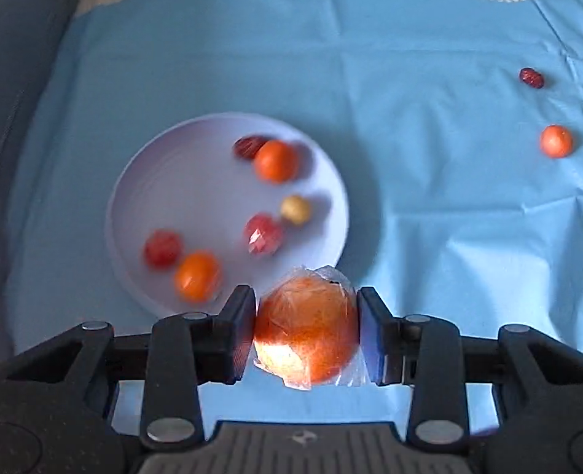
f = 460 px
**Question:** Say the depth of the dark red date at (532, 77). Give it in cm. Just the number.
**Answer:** 45.8

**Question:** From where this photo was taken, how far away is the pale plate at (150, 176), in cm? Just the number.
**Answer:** 38.4

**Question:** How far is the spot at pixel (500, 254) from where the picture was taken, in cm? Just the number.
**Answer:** 37.1

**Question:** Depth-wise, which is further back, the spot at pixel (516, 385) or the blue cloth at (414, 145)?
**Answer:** blue cloth at (414, 145)

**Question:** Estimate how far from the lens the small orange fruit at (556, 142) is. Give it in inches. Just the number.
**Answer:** 16.1

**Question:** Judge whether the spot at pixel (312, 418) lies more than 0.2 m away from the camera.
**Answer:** Yes

